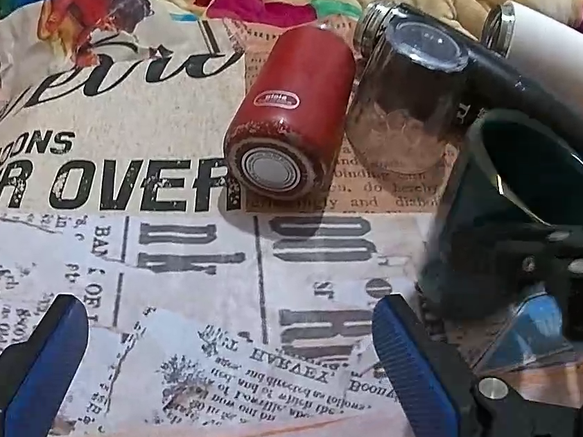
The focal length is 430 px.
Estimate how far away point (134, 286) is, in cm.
21.7
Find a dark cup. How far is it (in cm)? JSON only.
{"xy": [516, 177], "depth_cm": 17.0}
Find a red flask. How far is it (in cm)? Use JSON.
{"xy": [285, 134], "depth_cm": 20.7}
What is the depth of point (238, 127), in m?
0.22
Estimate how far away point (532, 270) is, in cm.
10.9
